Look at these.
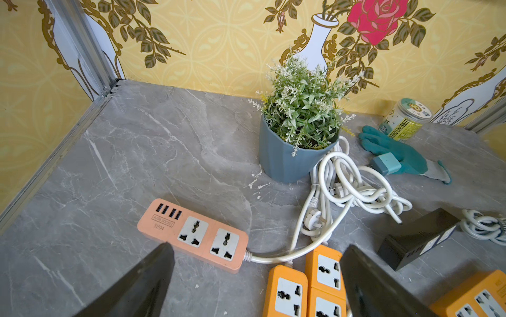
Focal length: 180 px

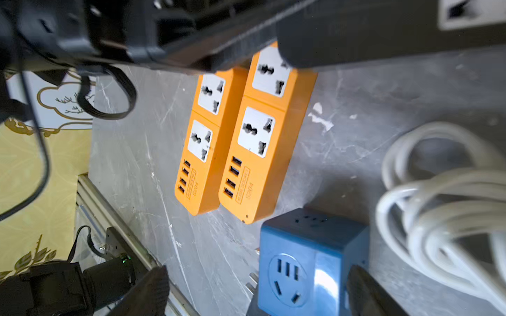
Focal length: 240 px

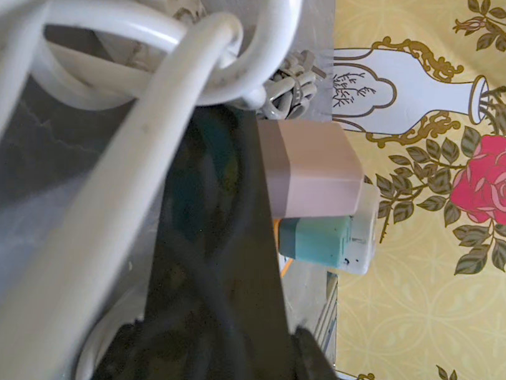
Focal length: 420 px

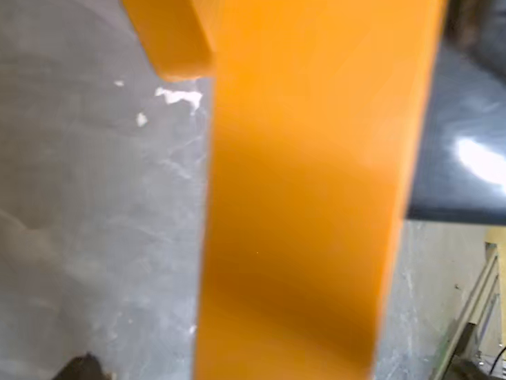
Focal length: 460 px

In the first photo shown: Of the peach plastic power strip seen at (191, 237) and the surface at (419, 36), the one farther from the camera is the surface at (419, 36).
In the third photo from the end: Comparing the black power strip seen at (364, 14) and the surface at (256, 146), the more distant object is the surface at (256, 146).
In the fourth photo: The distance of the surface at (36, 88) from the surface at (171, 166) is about six centimetres.
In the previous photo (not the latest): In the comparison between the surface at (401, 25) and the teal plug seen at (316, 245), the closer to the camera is the teal plug seen at (316, 245).
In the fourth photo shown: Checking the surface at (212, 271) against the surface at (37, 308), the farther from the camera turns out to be the surface at (37, 308).
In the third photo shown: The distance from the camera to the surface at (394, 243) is seventy-five centimetres.
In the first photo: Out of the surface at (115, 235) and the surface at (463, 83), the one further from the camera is the surface at (463, 83).
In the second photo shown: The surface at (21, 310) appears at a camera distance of twenty-eight centimetres.
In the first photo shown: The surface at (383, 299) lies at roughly six centimetres from the camera.
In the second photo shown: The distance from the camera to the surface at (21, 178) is fifty-one centimetres.
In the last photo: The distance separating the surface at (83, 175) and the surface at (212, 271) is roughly nine centimetres.
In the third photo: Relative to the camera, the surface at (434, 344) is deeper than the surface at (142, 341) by sixty-nine centimetres.
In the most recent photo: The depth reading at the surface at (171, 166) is eighteen centimetres.
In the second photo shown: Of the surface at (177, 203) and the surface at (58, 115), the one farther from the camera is the surface at (58, 115).
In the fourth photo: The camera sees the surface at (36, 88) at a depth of thirteen centimetres.
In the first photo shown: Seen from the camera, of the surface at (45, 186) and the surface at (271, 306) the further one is the surface at (45, 186).
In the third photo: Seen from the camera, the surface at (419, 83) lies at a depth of sixty-five centimetres.
